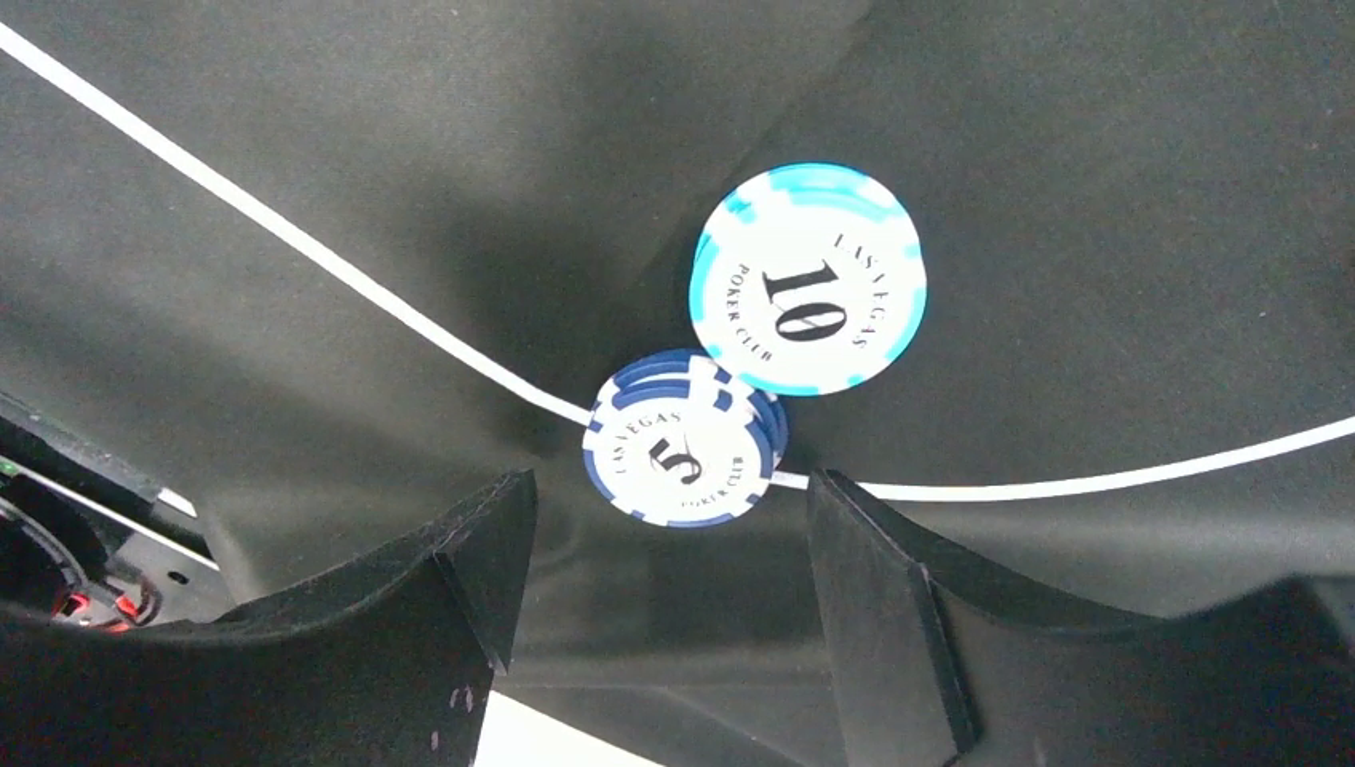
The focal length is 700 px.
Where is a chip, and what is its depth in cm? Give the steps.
Position in the image: (806, 299)
Edges: (692, 280), (925, 280)
Span in pixels = 925 - 692 = 233 px
Actual span ≈ 3.9 cm
Depth = focal length × actual span / span in pixels = 700 × 3.9 / 233 = 11.7 cm
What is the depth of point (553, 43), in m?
0.107
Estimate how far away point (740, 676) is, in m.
0.184
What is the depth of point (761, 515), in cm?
16.6
